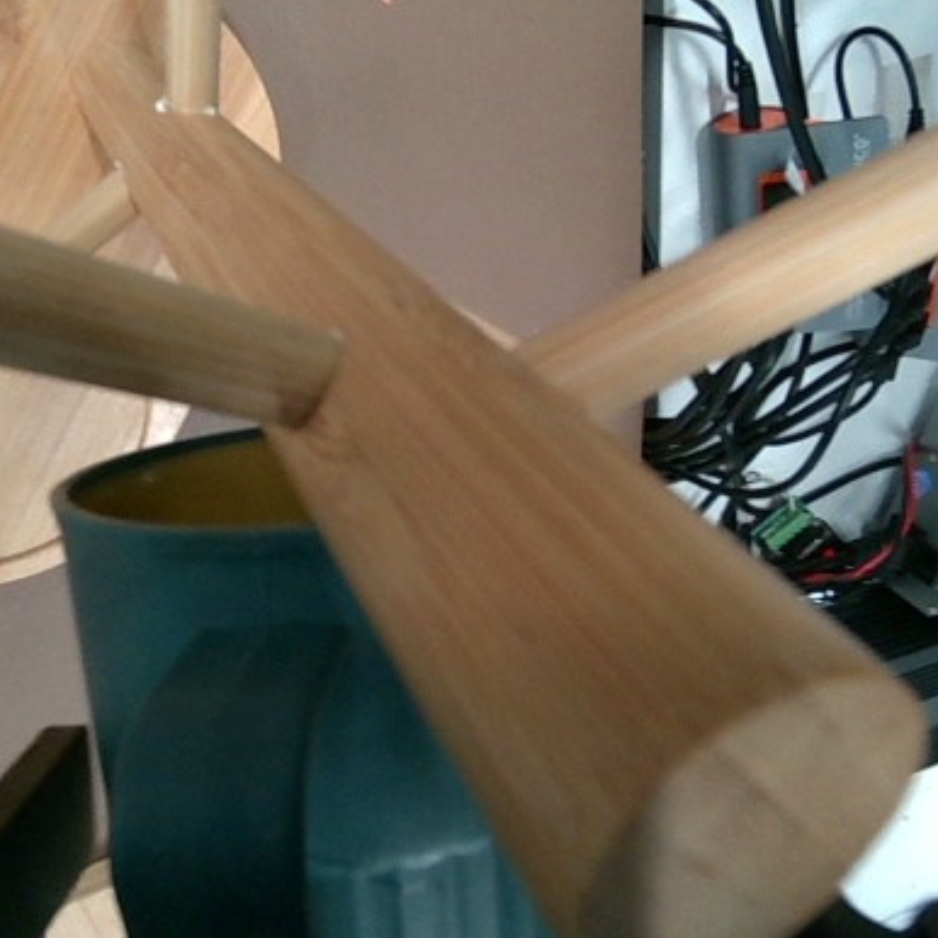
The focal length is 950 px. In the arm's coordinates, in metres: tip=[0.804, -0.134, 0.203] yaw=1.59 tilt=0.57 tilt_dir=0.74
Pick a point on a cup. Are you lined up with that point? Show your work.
Cup: at (239, 669)
Spot straight below the gripper: (149, 355)
Offset right in the picture ≈ -0.022 m (measured parallel to the ground, though from here the point appears right of the landing spot)
Offset up in the picture ≈ 0.067 m (measured parallel to the ground, though from here the point appears below the landing spot)
Picture right, in the arm's axes = (cos(yaw), sin(yaw)) = (cos(1.59), sin(1.59)) = (-0.019, 1.000)
Picture up, in the arm's axes = (-sin(yaw), cos(yaw)) = (-1.000, -0.019)
Move = offset right × picture right + offset up × picture up = -0.022 × (-0.019, 1.000) + 0.067 × (-1.000, -0.019) = (-0.067, -0.023) m
Goal = tip + move = (0.804, -0.134) + (-0.067, -0.023) = (0.737, -0.157) m
Distance to move = √((-0.067)² + (-0.023)²) = 0.071 m
Lined up (within 0.02 m)? 0.071 ≥ 0.02, so no
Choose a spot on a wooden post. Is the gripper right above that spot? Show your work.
Wooden post: at (528, 645)
Spot straight below the gripper: (149, 355)
Offset right in the picture ≈ -0.011 m (measured parallel to the ground, though from here the point appears right of the landing spot)
Offset up in the picture ≈ 0.096 m (measured parallel to the ground, though from here the point appears below the landing spot)
Picture right, in the arm's axes = (cos(yaw), sin(yaw)) = (cos(1.59), sin(1.59)) = (-0.019, 1.000)
Picture up, in the arm's axes = (-sin(yaw), cos(yaw)) = (-1.000, -0.019)
Move = offset right × picture right + offset up × picture up = -0.011 × (-0.019, 1.000) + 0.096 × (-1.000, -0.019) = (-0.096, -0.013) m
Goal = tip + move = (0.804, -0.134) + (-0.096, -0.013) = (0.708, -0.147) m
Distance to move = √((-0.096)² + (-0.013)²) = 0.097 m
Lined up (within 0.02 m)? 0.097 ≥ 0.02, so no
